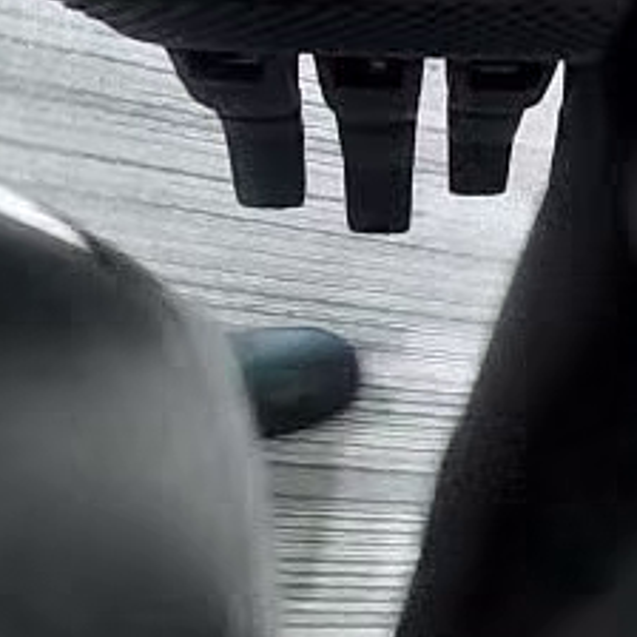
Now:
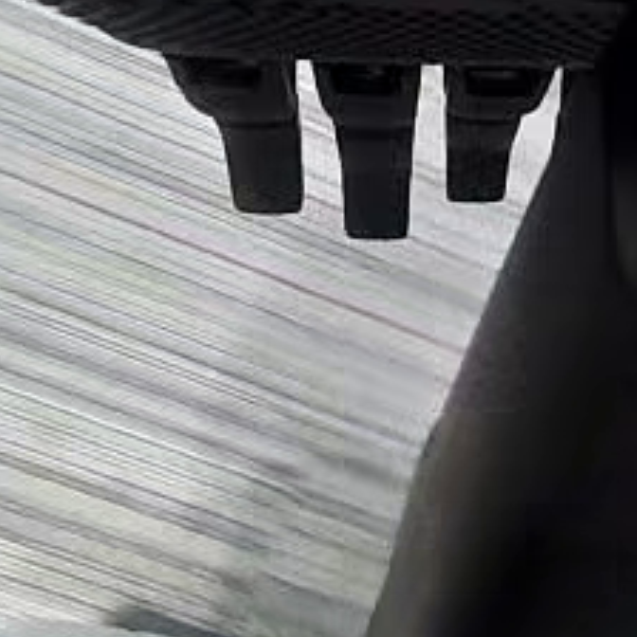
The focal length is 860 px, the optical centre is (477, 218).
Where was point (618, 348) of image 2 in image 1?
on the gripper
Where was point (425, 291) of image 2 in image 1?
[127, 109]
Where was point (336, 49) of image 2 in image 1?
on the gripper
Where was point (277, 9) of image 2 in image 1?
on the gripper
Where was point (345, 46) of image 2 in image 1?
on the gripper
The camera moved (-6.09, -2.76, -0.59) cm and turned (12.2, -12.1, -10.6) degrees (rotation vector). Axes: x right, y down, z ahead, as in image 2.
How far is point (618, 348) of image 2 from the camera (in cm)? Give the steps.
Same point in image 1: it moves with the camera, so can't triangulate
Estimated depth ≈ 7.9 cm
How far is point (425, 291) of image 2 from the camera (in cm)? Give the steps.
Same point in image 1: (127, 109)
Lens distortion: small
Corrected for the turn = (127, 109) rotated by (-12.2, 12.1, 10.6) degrees = (334, 251)
Shift in x = 334 - 425 = -91 px
Pixels from centre = 334 - 477 = -143 px
Depth = (focal length * move right - pixels from centre * move ahead) / shift = (860 * (-6.09) - (-143) * (-0.59)) / (-91) = (-5237.4 - 84.37) / (-91) = -5321.77 / (-91) = 58.5 cm
